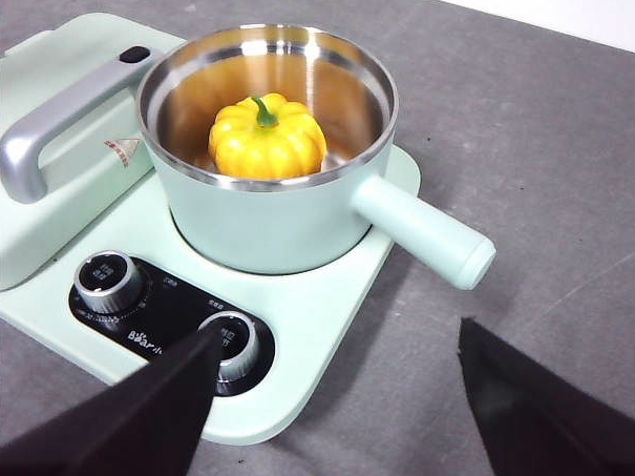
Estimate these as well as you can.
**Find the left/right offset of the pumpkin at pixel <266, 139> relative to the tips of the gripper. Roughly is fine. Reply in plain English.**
About 0.05 metres to the left.

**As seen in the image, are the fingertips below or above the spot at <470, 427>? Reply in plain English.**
In the image, the fingertips are above the spot at <470, 427>.

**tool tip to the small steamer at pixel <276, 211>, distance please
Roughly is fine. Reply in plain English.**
About 0.15 metres from the small steamer at pixel <276, 211>.

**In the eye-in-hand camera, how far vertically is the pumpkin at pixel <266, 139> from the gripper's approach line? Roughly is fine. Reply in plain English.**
Nudge it 0.01 metres up.

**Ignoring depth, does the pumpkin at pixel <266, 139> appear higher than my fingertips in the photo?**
Yes.

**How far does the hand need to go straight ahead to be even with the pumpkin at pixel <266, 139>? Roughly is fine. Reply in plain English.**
Roughly 0.21 metres ahead of the tips.

